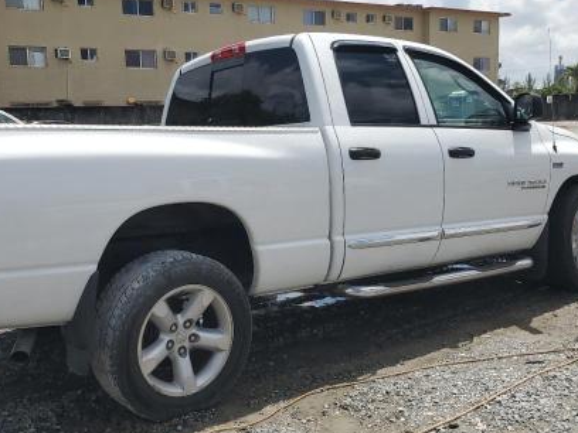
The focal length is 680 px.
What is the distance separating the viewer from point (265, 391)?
3.80 meters

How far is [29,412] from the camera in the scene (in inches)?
137

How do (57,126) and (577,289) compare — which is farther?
(577,289)

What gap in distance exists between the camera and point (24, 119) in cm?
2651

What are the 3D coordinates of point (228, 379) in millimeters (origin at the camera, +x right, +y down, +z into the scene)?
(-320, 866, 3551)

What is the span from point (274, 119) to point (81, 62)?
31.1 metres

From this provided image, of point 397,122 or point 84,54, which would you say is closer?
point 397,122

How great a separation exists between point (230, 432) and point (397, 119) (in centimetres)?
229

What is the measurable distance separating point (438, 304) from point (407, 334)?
2.77 ft

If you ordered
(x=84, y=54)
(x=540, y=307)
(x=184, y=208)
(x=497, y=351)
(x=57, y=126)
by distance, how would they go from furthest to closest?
(x=84, y=54) → (x=540, y=307) → (x=497, y=351) → (x=184, y=208) → (x=57, y=126)

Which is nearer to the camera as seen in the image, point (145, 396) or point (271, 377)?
point (145, 396)

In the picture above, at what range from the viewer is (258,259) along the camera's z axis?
3.72m

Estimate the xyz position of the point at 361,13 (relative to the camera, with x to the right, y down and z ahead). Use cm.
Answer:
(431, -1216, 4156)

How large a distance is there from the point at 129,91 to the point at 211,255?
3210 cm

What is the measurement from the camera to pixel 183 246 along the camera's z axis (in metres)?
3.89

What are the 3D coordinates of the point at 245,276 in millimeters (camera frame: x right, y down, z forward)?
(-264, 366, 4100)

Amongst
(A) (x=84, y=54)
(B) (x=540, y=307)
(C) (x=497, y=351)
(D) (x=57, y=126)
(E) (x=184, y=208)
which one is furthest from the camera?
(A) (x=84, y=54)

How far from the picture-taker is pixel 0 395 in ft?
12.1

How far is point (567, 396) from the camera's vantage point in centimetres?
369

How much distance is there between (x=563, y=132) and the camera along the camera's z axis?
6009 mm

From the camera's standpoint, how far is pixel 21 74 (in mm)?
31509

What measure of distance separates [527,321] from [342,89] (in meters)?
2.27

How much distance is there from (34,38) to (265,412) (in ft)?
105
